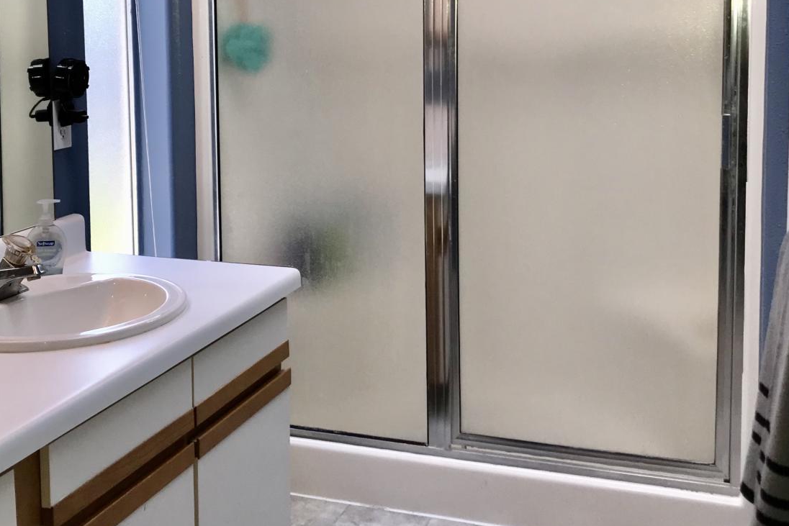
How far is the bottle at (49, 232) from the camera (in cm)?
259.5
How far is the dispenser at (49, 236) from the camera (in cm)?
259.5
